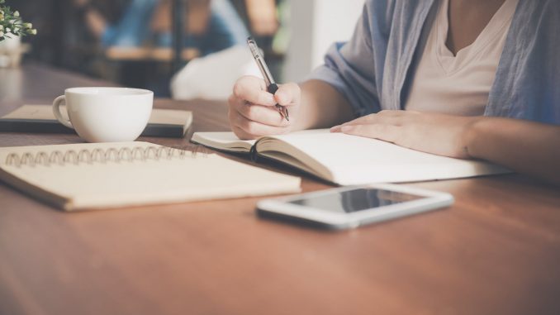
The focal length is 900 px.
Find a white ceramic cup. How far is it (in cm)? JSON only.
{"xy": [106, 112], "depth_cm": 91.4}
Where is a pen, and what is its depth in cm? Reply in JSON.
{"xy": [266, 74], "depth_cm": 99.6}
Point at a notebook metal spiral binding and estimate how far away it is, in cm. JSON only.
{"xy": [103, 155], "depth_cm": 81.1}
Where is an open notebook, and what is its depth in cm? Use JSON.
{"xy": [349, 156], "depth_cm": 83.1}
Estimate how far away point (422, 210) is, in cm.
72.2
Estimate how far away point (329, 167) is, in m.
0.788
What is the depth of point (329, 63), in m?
1.328
